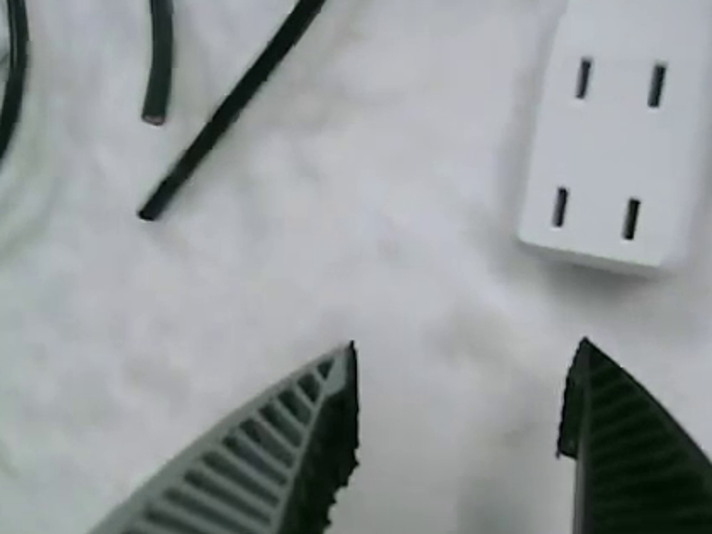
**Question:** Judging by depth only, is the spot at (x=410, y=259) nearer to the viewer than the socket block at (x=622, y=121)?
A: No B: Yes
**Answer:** A

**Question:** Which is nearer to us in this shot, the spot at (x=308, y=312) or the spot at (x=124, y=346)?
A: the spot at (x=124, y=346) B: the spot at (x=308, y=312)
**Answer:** B

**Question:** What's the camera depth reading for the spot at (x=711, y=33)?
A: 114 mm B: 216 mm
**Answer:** A

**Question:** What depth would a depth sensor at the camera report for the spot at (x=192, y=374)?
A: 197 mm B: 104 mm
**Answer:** A

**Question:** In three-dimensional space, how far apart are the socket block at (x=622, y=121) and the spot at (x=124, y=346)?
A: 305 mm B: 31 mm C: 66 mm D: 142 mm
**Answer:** D

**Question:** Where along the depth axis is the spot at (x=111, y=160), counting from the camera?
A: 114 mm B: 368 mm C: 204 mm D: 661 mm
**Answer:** C

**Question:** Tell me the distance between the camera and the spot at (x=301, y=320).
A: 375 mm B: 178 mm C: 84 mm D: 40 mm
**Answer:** B

